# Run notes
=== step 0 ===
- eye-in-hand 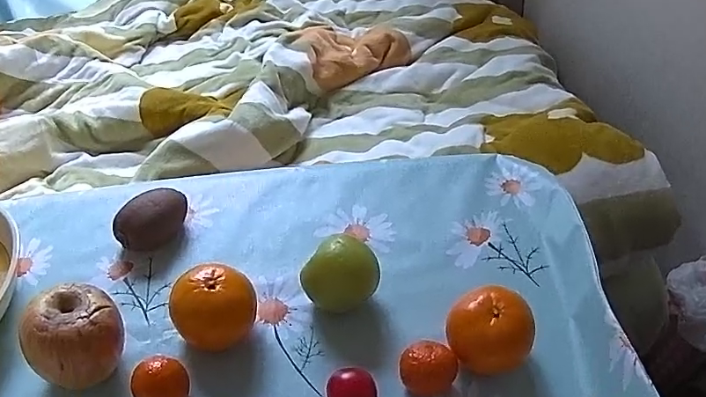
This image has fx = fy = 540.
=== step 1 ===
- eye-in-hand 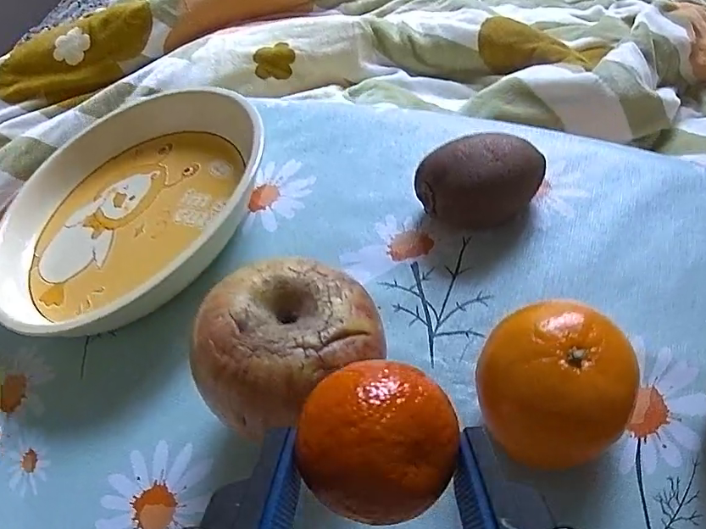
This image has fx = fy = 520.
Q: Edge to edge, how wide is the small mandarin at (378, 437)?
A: Around 36 millimetres
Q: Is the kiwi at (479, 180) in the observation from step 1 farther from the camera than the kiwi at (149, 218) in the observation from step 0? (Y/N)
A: N
